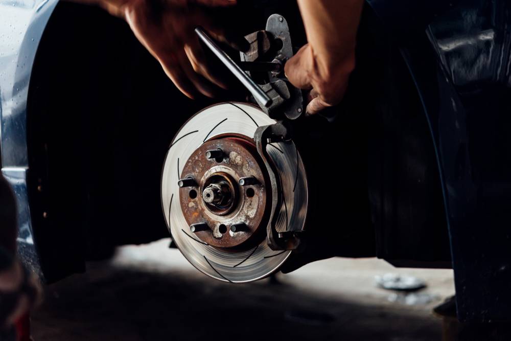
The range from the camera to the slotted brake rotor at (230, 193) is 1.3 meters.
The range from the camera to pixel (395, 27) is 1.1 meters.
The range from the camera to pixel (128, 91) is 1.5 meters.
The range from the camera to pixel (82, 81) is 1.4 meters.
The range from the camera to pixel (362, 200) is 1.3 meters.
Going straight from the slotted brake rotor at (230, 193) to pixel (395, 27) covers 0.4 meters.
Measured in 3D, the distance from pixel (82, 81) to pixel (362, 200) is 0.5 meters.
